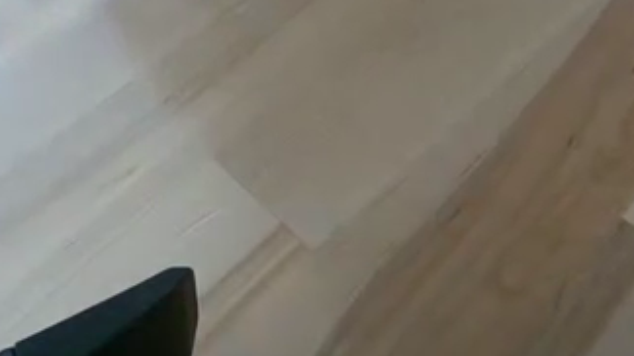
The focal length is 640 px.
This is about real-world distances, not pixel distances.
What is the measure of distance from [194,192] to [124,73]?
5.7 cm

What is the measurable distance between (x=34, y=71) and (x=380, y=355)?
0.152 meters

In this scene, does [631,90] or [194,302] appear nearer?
[194,302]

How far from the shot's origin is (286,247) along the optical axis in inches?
5.76

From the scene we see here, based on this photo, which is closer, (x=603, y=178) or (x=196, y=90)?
(x=603, y=178)

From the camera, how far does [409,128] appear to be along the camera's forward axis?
155mm

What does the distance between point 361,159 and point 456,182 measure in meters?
0.025

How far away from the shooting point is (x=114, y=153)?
180 mm

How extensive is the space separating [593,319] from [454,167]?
0.152 ft

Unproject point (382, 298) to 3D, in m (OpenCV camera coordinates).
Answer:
(0.014, 0.025, 0.132)

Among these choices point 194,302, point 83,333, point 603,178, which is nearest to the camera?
point 83,333

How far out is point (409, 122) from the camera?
0.157 metres

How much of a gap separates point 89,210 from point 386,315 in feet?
0.283

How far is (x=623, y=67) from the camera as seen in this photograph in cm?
14.7

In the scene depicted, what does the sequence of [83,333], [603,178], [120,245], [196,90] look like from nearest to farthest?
1. [83,333]
2. [603,178]
3. [120,245]
4. [196,90]

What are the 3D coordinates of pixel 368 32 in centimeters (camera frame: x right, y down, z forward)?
(1.5, -4.1, 17.9)

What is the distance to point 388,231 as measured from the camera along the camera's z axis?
0.462 feet

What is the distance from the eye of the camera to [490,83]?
0.513 ft

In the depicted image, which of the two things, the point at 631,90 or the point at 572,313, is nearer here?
the point at 572,313

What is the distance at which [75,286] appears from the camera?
15.8 centimetres

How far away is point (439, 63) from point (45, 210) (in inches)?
4.37

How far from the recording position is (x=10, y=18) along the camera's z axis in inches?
9.27

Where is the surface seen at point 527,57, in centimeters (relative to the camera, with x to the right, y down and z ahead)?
(5.4, -3.1, 15.7)
